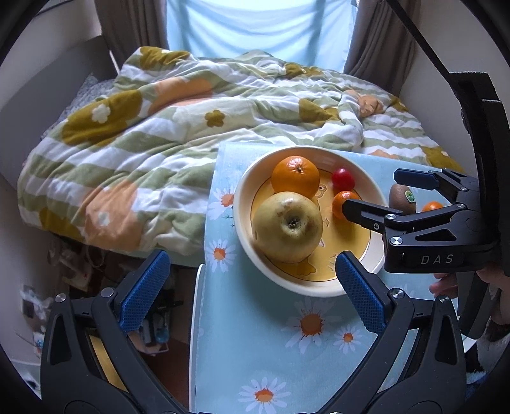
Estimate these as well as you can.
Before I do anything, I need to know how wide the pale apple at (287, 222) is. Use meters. 0.067 meters, roughly.
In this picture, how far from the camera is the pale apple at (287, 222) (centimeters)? The depth is 17.3 centimeters.
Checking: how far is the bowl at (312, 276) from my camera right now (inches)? The bowl at (312, 276) sits about 7.7 inches away.
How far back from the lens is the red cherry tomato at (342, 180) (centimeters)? Its depth is about 24.7 centimeters.
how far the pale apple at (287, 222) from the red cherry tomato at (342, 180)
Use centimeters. Around 12.4 centimeters, point to point.
